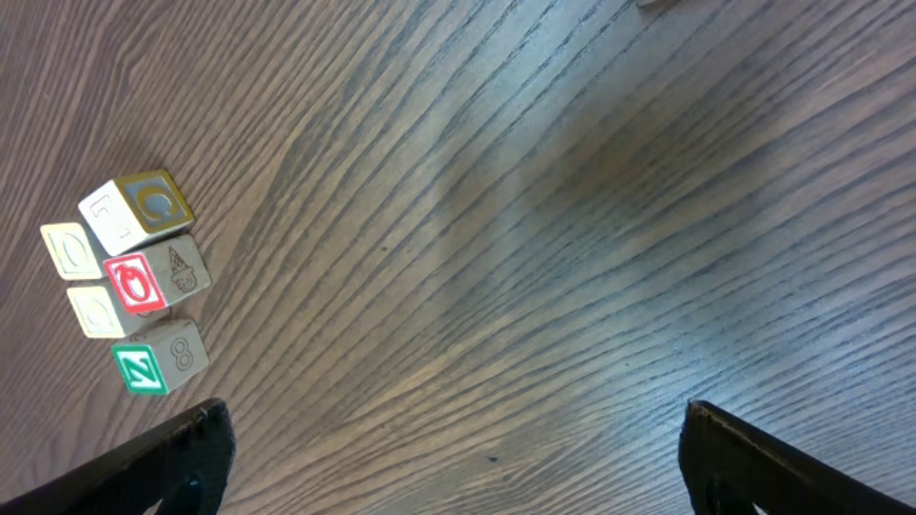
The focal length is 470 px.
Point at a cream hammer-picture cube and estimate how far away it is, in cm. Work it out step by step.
Position in the image: (135, 209)
Edges: (120, 177), (149, 241)
Size in the image = sqrt((149 - 120)^2 + (241 - 177)^2) = 70 px
Actual size: about 3.2 cm
Depth = focal length * actual size / size in the image = 470 * 3.2 / 70 = 21.5 cm
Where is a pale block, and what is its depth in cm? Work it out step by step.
Position in the image: (161, 356)
Edges: (149, 328), (174, 388)
Size in the image = sqrt((174 - 149)^2 + (388 - 328)^2) = 65 px
Actual size: about 3.7 cm
Depth = focal length * actual size / size in the image = 470 * 3.7 / 65 = 26.8 cm
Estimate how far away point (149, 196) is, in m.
0.221
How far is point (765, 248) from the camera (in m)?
0.167
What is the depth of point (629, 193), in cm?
17.5
